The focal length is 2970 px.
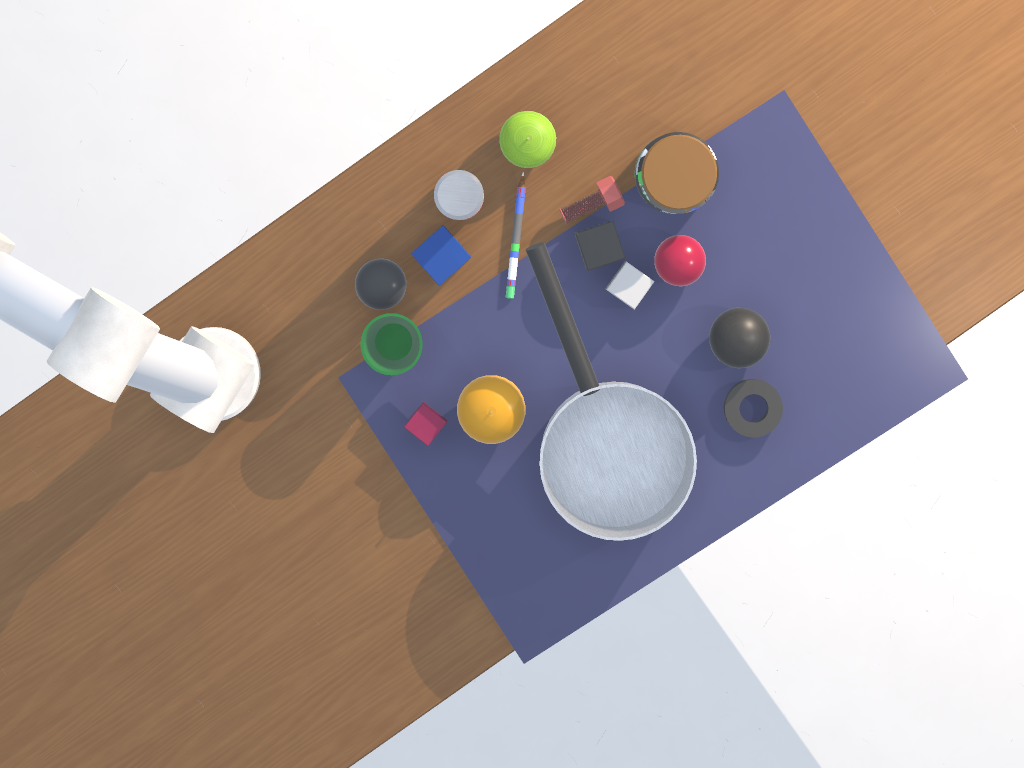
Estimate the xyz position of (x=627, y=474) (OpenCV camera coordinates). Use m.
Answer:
(0.128, 0.101, 3.300)

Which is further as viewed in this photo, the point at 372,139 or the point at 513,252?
the point at 372,139

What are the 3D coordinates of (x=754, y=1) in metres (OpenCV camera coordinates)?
(0.268, -0.422, 3.280)

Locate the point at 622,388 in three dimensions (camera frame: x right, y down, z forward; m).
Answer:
(0.123, 0.005, 3.295)

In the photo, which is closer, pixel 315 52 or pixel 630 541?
pixel 630 541

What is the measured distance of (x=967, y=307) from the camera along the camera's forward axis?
129.90 inches

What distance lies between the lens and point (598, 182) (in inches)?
128.69

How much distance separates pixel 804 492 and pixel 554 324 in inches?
34.16

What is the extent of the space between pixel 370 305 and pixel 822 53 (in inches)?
22.53

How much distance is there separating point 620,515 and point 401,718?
1.096 feet

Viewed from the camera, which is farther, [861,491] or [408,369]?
[861,491]

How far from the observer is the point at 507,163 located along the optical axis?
10.785 feet

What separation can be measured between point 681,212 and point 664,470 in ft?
0.969

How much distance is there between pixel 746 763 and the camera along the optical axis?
13.059ft

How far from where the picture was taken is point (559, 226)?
329.1 centimetres

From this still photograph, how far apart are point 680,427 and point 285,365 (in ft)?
1.456

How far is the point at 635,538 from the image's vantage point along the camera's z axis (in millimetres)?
3212

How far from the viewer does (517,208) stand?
327.9 cm

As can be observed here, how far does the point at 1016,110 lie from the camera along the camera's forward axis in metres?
3.289

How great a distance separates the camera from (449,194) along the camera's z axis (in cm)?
315.5

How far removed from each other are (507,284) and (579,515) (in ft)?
0.883
